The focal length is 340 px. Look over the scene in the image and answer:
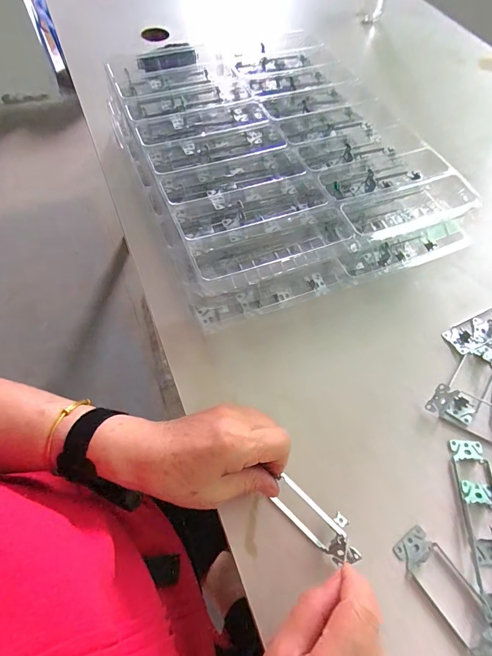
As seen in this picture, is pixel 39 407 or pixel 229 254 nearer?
pixel 39 407

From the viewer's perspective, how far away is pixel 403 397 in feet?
1.23

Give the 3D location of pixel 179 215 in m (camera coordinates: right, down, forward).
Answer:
(-0.076, -0.129, 0.392)

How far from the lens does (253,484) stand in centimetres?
29.4

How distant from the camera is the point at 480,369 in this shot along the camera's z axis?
390mm

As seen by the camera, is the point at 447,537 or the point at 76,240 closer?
the point at 447,537

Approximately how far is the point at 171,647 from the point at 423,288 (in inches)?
17.94

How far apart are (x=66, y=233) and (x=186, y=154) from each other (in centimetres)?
136.0

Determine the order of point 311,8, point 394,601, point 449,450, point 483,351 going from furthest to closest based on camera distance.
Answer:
point 311,8 > point 483,351 > point 449,450 > point 394,601

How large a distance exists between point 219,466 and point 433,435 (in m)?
0.23

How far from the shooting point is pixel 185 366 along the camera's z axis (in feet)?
1.29

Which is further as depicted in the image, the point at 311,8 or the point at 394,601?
the point at 311,8

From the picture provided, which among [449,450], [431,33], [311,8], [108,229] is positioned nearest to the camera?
[449,450]

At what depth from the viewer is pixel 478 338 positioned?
0.41 m

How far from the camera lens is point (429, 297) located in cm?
44.7

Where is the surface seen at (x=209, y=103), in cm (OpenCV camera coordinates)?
(-5.2, -31.8, 48.5)

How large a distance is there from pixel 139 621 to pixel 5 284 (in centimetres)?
168.2

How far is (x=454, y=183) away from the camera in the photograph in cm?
39.7

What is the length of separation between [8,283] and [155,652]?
66.57 inches

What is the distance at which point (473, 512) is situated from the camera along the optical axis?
317 millimetres

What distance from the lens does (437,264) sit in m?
0.45

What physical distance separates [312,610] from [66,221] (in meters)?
1.72

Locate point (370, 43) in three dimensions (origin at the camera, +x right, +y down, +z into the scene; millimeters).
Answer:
(282, -645, 773)
